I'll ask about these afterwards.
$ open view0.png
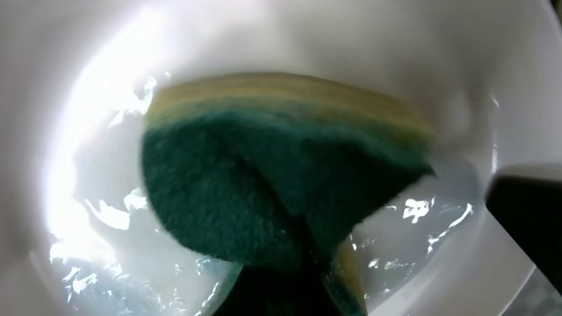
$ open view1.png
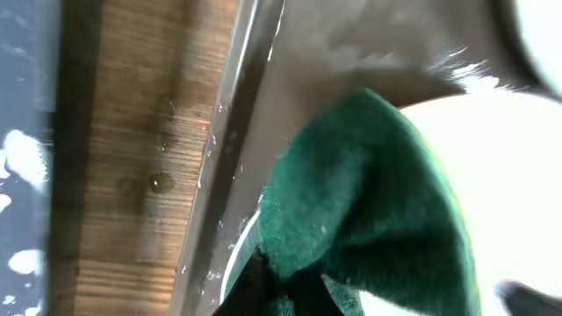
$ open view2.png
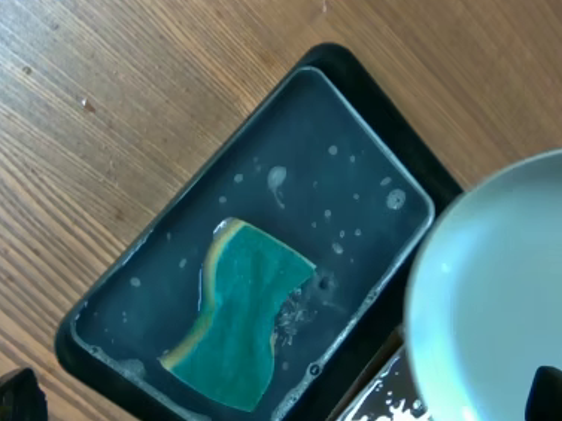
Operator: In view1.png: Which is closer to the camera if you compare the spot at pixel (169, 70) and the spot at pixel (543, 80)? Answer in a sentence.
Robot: The closer one is the spot at pixel (169, 70).
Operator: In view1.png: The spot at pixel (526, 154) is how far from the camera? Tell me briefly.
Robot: Approximately 4.9 inches.
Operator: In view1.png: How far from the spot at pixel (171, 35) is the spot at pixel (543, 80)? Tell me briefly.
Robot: 5.8 inches
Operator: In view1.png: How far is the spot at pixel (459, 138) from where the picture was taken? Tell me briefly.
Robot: Depth: 4.6 inches.
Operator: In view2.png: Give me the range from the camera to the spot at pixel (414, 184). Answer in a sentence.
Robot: I'd say 15.4 inches.
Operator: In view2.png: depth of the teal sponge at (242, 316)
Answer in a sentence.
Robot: I'd estimate 13.8 inches.
